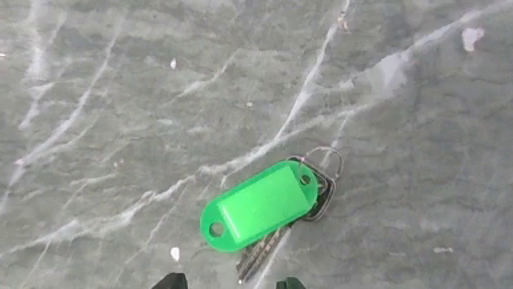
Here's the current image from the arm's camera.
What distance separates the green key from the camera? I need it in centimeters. about 19.7 cm
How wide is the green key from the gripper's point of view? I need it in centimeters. about 2.1 cm
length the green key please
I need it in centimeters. about 4.8 cm
